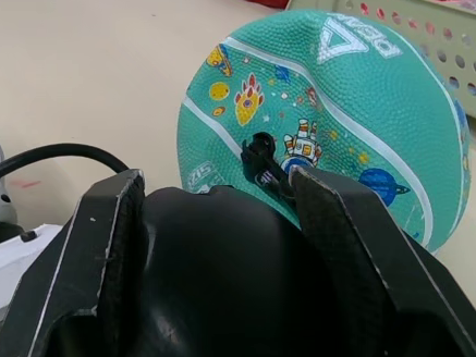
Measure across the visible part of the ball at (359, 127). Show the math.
Physical size ≈ 16.5 cm
Endpoints: (187, 88), (468, 152)
Size in the image = sqrt((468 - 187)^2 + (152 - 88)^2) = 288 px
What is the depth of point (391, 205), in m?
0.195
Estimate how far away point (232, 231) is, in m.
0.076
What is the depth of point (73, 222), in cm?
7.0
